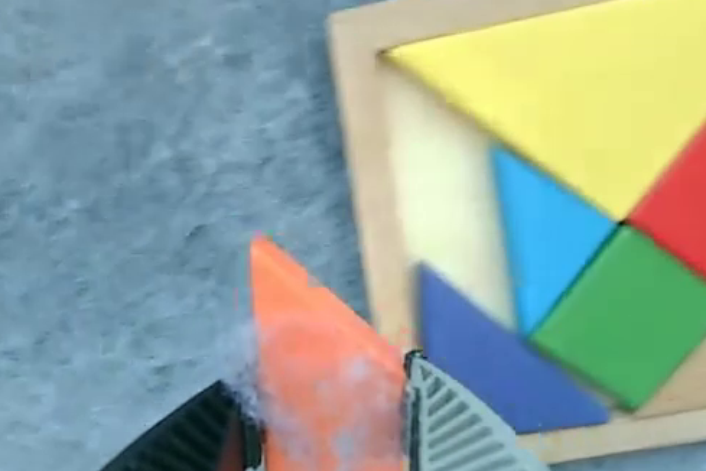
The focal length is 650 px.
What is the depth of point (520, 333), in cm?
16.4
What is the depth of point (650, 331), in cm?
15.9
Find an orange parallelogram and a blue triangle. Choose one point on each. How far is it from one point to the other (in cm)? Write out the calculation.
Orange parallelogram: pixel (331, 377), depth ~ 11.8 cm
Blue triangle: pixel (536, 399), depth ~ 16.6 cm
Gap in the image plane ~ 5.5 cm
Depth gap = 16.6 - 11.8 = 4.8 cm
Straight-line distance = sqrt(gap in the image plane**2 + depth gap**2) = sqrt(5.5**2 + 4.8**2) = 7.3 cm
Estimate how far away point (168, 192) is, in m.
0.17
